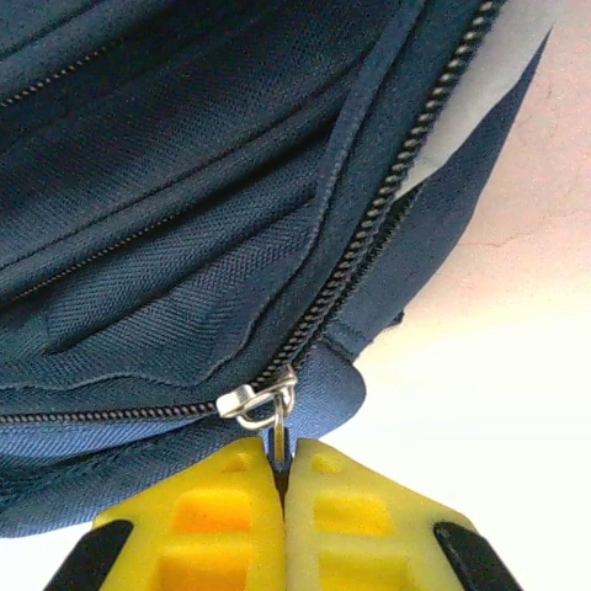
If the backpack near [160, 206] were picked up and set down at the zipper near [384, 214], it would have traveled across the image to the right.
best vertical move in the frame to get closer to the zipper near [384, 214]: up
